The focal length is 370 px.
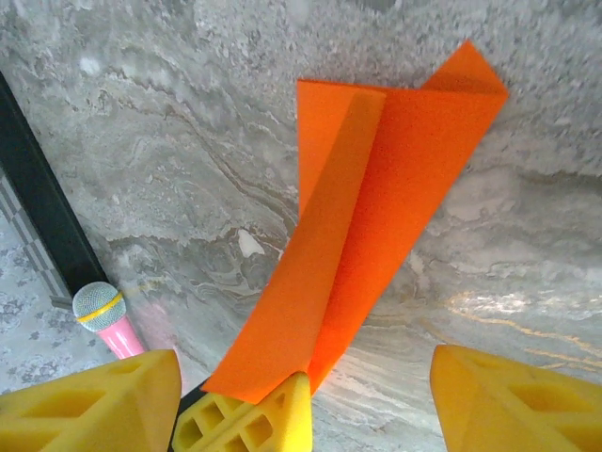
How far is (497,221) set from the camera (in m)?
0.12

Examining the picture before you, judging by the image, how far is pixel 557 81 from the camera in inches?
3.68

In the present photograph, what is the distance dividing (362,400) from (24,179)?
431 millimetres

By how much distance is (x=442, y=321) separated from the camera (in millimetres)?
147

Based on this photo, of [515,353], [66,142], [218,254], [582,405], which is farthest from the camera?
[66,142]

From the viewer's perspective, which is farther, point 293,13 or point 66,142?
point 66,142

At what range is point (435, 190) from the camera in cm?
12.4

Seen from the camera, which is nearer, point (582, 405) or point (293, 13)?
point (582, 405)

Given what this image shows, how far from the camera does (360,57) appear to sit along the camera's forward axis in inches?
4.95

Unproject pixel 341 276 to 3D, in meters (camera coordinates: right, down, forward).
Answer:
(0.017, 0.021, 0.159)

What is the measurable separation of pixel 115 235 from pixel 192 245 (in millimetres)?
152

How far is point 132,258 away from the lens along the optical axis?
1.189 feet

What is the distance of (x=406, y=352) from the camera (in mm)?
167

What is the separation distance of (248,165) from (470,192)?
10.9 cm

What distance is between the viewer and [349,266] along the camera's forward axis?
6.05 inches

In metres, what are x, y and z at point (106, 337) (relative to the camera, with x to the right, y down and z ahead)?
(-0.224, 0.127, 0.418)

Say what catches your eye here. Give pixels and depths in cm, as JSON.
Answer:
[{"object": "pink microphone", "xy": [105, 315], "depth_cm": 40.7}]

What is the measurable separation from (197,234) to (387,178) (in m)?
0.16
